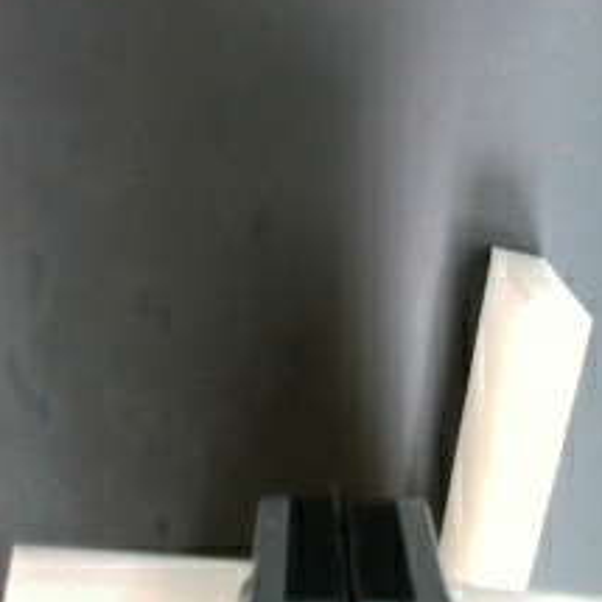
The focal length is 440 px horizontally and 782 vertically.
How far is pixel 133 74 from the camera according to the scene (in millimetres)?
148

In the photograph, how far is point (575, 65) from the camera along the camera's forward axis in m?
0.15

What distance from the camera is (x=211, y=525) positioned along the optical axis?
0.19 m

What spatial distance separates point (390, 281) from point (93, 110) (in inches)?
4.30

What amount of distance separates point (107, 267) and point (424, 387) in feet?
0.41

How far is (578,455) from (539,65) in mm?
97

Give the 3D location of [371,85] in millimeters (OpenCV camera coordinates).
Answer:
(24, -41, 149)

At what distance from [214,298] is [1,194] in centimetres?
7.6

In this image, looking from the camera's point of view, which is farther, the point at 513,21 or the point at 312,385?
the point at 312,385

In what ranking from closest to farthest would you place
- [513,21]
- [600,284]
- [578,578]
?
1. [513,21]
2. [600,284]
3. [578,578]

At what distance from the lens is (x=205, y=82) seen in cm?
14.9

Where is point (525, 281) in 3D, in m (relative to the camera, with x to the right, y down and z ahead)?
(0.076, -0.004, 0.148)

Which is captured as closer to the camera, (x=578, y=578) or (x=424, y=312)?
(x=424, y=312)

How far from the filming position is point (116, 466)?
0.18 m

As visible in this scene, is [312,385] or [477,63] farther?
[312,385]

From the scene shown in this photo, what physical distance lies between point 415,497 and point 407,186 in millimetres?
78

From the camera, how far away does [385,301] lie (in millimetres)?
168

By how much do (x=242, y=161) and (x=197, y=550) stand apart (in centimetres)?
10.0

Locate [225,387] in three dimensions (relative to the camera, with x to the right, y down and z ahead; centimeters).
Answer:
(-3.0, 1.9, 17.6)

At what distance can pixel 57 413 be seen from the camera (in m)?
0.18

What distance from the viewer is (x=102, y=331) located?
17.0cm

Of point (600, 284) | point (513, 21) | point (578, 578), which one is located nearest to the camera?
point (513, 21)

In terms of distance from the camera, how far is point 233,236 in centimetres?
16.1
